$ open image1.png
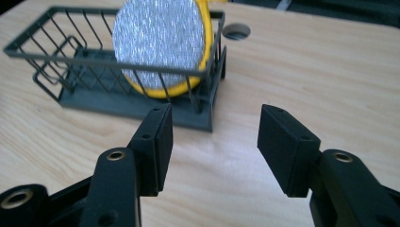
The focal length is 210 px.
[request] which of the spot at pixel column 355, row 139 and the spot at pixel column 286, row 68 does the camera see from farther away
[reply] The spot at pixel column 286, row 68
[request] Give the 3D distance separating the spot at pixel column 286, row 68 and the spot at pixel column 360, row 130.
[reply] 12.2 cm
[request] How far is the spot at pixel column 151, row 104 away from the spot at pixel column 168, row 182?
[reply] 9.8 cm
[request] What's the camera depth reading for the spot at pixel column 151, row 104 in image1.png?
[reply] 26.3 cm
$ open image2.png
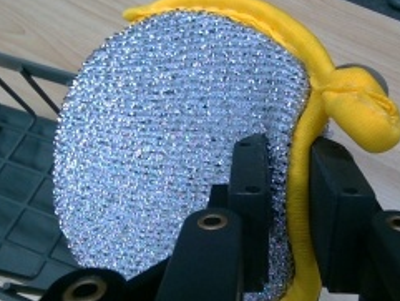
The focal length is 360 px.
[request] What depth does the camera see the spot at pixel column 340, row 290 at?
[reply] 7.6 cm
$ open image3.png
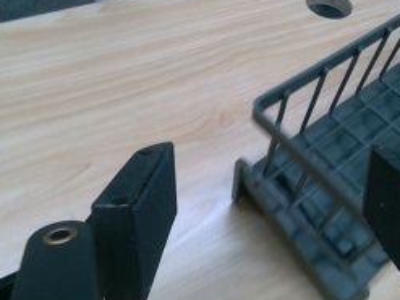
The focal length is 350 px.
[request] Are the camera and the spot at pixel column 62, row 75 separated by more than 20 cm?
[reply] Yes
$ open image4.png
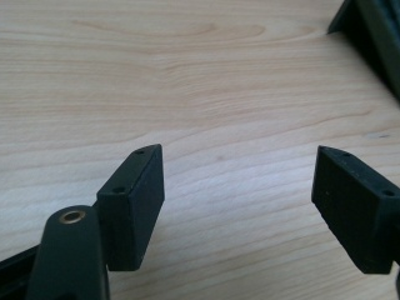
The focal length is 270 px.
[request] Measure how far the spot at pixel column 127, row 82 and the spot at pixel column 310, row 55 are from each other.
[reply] 14.4 cm
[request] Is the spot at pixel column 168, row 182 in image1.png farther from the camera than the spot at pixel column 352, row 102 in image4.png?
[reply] Yes
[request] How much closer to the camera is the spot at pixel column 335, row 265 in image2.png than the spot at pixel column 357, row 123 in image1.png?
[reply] 16.7 cm
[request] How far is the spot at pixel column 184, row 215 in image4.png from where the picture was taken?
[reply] 12.8 cm
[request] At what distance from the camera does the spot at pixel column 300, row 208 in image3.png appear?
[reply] 19.8 cm
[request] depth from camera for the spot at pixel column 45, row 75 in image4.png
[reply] 15.6 cm
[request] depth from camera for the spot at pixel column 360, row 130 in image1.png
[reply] 23.6 cm
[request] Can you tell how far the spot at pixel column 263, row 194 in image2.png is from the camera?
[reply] 7.4 cm
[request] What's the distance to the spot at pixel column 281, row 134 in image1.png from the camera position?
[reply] 8.3 cm
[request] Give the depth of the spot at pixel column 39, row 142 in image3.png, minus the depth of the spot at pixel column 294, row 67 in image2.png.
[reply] 16.8 cm
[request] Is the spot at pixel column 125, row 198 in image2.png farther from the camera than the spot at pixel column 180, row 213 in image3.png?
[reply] No
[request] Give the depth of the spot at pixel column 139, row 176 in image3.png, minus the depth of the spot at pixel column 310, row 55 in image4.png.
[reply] -12.8 cm
